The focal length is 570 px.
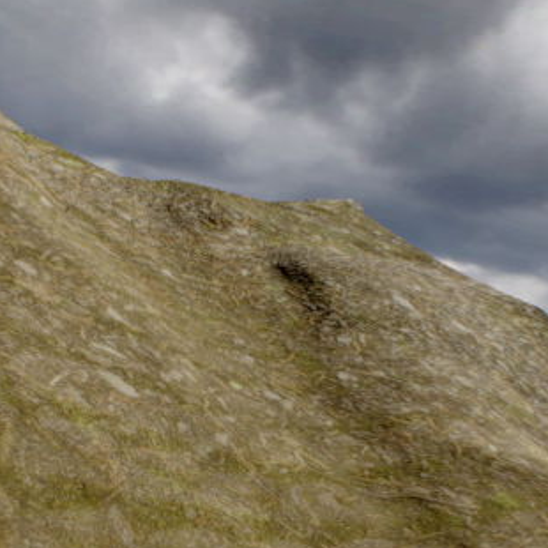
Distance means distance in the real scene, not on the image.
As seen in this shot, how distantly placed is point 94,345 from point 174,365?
383 centimetres

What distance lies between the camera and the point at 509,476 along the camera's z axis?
22.8 meters

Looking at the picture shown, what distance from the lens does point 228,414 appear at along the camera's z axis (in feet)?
71.8

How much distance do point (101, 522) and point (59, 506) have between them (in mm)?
1204

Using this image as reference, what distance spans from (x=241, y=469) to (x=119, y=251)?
17875mm

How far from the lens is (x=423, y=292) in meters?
42.8

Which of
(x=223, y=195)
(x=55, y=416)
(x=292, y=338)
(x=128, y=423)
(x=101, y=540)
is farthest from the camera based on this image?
(x=223, y=195)

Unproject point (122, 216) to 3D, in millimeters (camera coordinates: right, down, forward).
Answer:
(-10813, -3955, 40282)

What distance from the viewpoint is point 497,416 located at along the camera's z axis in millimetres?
29382

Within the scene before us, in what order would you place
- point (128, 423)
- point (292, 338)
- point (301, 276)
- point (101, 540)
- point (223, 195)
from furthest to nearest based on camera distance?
point (223, 195) → point (301, 276) → point (292, 338) → point (128, 423) → point (101, 540)

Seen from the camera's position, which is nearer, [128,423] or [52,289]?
[128,423]

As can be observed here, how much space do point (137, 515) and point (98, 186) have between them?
34.6 m

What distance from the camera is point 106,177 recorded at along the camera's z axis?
4834cm

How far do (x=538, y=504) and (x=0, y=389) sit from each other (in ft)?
62.5

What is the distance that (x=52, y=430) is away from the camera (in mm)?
14914

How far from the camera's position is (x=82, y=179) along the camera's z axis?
43.9 meters

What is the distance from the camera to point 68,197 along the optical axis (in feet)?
121

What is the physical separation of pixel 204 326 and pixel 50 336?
11.2 meters

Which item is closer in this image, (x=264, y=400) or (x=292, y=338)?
(x=264, y=400)

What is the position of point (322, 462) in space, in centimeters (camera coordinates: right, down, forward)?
(188, 741, 2196)

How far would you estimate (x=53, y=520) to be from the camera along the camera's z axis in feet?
40.8

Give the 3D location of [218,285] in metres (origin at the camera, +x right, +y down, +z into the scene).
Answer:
(-3.63, 0.84, 35.98)

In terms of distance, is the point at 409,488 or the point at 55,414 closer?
the point at 55,414
